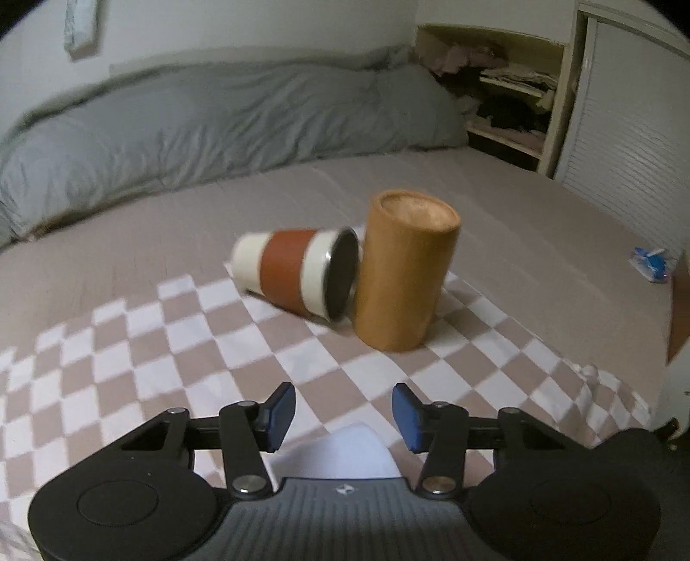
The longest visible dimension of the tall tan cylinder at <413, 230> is thirteen centimetres.
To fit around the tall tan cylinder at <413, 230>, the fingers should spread six centimetres.
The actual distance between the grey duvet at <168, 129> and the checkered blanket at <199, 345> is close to seventy-four centimetres.
